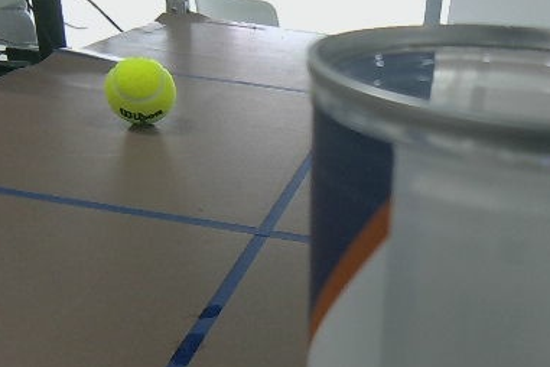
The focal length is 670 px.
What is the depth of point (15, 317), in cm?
38.8
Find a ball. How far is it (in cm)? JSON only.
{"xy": [139, 85], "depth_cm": 66.0}
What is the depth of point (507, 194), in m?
0.11
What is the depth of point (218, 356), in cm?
37.5
